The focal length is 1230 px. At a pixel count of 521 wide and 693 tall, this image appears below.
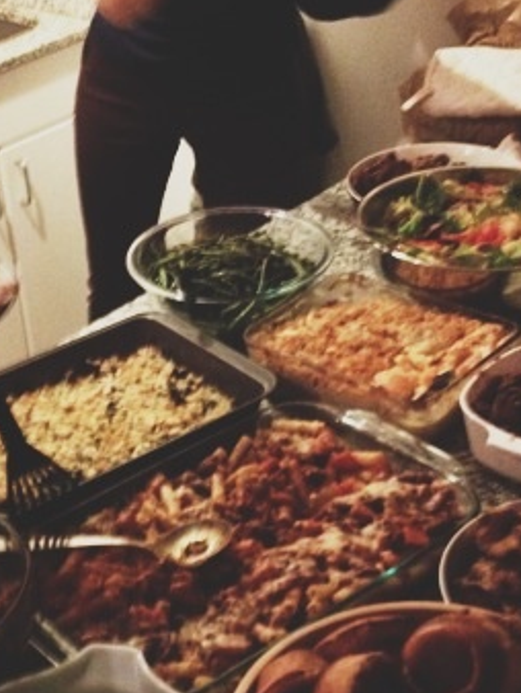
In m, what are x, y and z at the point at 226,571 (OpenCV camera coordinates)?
(-0.03, 0.23, 1.24)

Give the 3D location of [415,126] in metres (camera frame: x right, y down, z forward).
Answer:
(0.32, -0.45, 2.60)

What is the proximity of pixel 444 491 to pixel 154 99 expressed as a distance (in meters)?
1.45

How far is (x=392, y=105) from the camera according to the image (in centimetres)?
333

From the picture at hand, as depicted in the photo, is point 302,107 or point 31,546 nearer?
point 31,546

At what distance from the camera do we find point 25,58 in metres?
3.11

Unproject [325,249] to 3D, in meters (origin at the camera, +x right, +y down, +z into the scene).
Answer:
(0.09, -0.14, 1.83)

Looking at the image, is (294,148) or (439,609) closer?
(439,609)

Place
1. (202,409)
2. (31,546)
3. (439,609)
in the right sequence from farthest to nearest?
(202,409) > (31,546) > (439,609)

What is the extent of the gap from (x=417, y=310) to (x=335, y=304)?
11 centimetres

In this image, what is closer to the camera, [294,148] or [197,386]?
[197,386]

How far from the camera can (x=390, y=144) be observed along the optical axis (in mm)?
3368

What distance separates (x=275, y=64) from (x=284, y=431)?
1.32 metres

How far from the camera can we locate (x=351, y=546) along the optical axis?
1.22 metres

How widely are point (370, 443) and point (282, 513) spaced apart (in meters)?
0.16

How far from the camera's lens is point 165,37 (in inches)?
96.2

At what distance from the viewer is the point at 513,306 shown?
70.0 inches

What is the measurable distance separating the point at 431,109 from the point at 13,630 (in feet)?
5.79

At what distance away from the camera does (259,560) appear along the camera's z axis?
4.05 ft

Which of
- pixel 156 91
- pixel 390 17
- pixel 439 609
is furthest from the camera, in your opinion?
pixel 390 17

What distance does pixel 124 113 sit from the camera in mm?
2524

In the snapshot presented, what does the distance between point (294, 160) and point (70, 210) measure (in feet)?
2.98

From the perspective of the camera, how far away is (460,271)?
5.67ft
